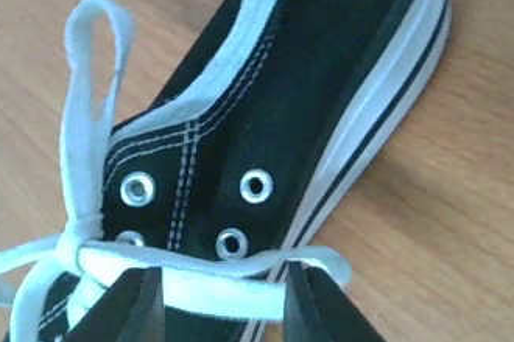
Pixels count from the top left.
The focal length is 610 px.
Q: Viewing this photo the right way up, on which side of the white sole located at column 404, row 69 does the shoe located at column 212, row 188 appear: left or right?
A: left
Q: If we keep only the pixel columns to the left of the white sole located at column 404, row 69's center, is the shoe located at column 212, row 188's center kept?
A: yes
